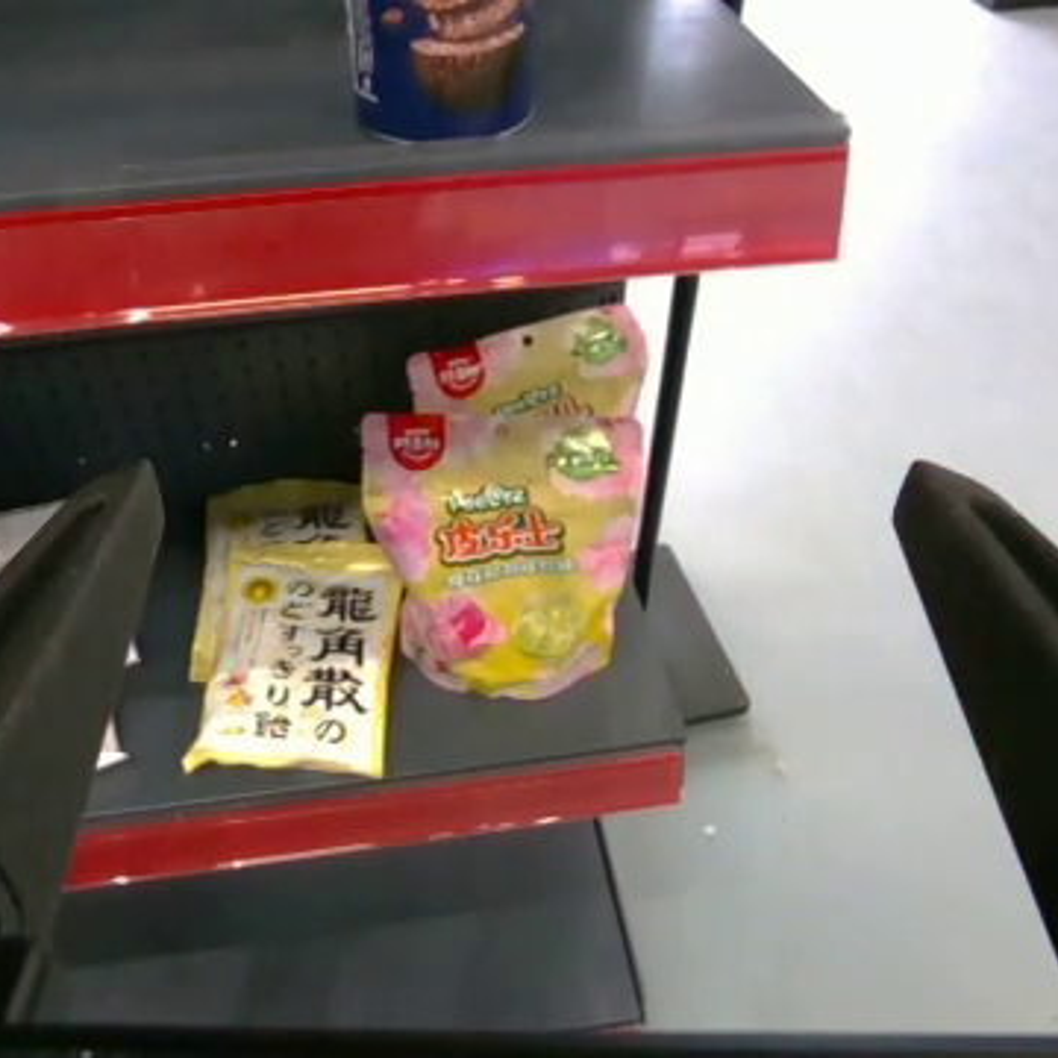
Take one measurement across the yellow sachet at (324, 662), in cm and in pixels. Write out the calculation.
True size ≈ 12.3 cm
Opposite edges: (218, 651), (390, 669)
Size in pixels = √((390 - 218)² + (669 - 651)²) = 173 px
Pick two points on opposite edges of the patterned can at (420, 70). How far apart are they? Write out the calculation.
True size ≈ 6.2 cm
Opposite edges: (354, 70), (530, 70)
Size in pixels = 530 - 354 = 176 px
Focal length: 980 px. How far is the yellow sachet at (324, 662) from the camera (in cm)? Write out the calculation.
Depth = focal length × true size / size in pixels = 980 × 12.3 / 173 = 69.7 cm
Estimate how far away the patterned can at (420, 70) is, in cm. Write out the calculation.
Depth = focal length × true size / size in pixels = 980 × 6.2 / 176 = 34.5 cm
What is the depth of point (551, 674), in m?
0.68
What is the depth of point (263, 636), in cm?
69.7
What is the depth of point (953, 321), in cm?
182.1
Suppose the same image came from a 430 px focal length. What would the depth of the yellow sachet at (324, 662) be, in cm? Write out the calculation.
Depth = focal length × true size / size in pixels = 430 × 12.3 / 173 = 30.6 cm
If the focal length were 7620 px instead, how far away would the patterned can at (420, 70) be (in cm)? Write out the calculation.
Depth = focal length × true size / size in pixels = 7620 × 6.2 / 176 = 268.4 cm
